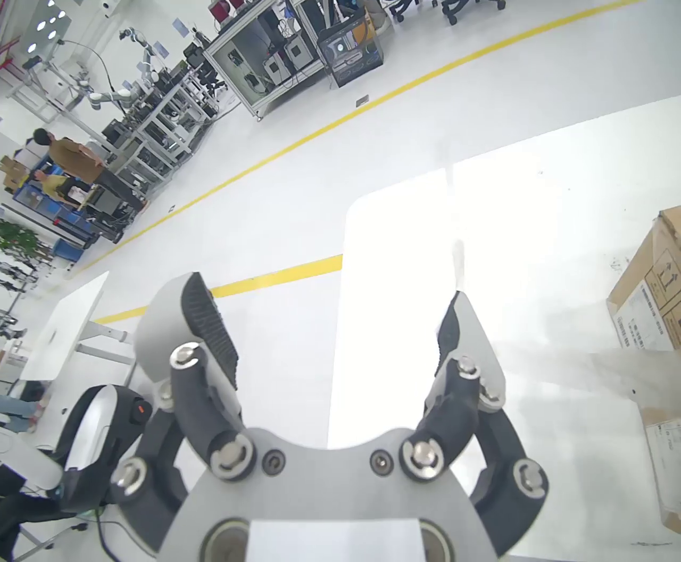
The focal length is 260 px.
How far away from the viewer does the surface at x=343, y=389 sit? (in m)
0.403 metres
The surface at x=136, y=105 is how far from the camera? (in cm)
337.4 centimetres
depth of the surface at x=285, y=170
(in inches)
86.2 inches
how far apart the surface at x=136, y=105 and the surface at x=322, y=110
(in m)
3.001 metres
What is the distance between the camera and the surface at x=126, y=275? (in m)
3.170 metres
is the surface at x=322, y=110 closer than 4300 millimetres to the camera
yes
